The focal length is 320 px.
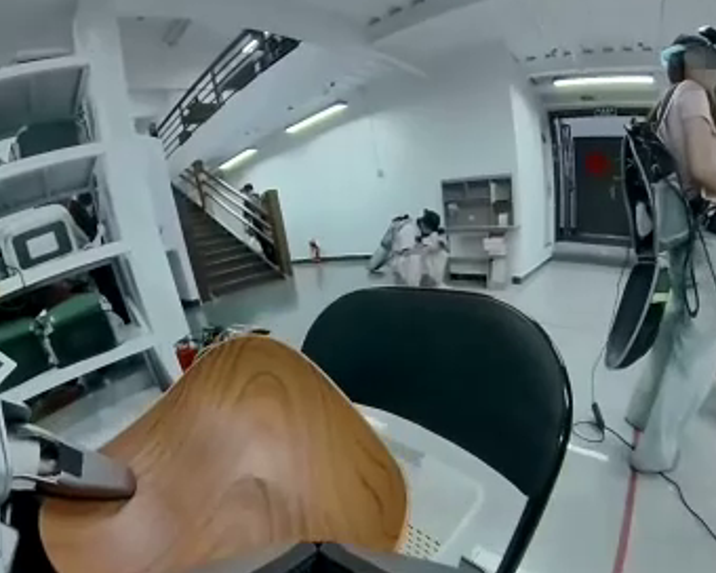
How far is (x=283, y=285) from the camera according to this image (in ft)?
14.226

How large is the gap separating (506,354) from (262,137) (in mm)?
6295

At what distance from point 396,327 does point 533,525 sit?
299mm

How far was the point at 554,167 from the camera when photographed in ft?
17.830

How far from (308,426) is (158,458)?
134 mm

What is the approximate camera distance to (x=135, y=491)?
174mm

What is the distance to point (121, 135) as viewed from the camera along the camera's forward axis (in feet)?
4.699

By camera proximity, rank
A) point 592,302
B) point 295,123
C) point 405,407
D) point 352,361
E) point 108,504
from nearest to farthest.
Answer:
point 108,504, point 405,407, point 352,361, point 592,302, point 295,123

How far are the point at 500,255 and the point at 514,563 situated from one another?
3.727 meters

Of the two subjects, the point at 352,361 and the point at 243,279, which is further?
the point at 243,279

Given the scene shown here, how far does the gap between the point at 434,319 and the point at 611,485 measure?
3.647ft

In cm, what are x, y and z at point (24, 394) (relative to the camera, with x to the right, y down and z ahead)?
(-127.7, 31.5, 79.3)

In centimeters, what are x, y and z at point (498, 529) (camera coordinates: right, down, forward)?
(46.7, 71.6, 76.6)

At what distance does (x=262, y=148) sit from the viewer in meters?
6.061

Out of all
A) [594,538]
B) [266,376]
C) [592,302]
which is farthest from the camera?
[592,302]

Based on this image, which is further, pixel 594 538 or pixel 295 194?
pixel 295 194

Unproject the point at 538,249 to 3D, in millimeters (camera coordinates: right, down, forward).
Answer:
(2517, -615, 4397)

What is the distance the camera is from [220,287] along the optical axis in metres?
4.123

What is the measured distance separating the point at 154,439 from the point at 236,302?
3.710 meters

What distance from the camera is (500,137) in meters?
3.625

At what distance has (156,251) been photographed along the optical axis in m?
1.564

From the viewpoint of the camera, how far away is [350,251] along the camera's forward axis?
5296mm

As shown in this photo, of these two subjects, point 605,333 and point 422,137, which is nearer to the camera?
point 605,333
